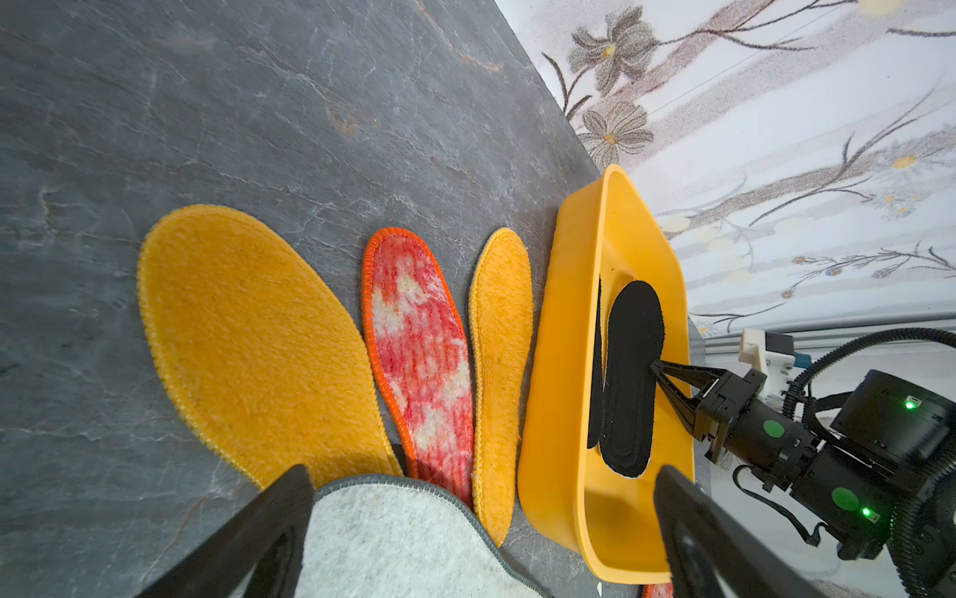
> Seen from the wrist camera, if the arm fetches the orange-yellow insole at (260, 358) and brings it back to the gripper's starting point, is the trip out a move to the left?
1. no
2. yes
2.
> If the camera pans right, will the orange-yellow insole at (260, 358) drift toward the middle of the frame?
1. no
2. yes
1.
